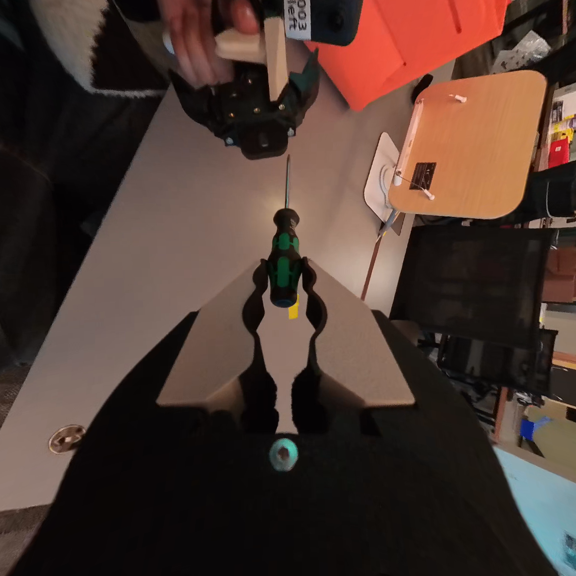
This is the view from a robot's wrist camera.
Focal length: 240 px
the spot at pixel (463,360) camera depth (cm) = 194
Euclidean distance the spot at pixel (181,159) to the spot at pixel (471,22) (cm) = 49
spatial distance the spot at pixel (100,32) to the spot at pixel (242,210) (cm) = 25
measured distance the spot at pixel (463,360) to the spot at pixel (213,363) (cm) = 242
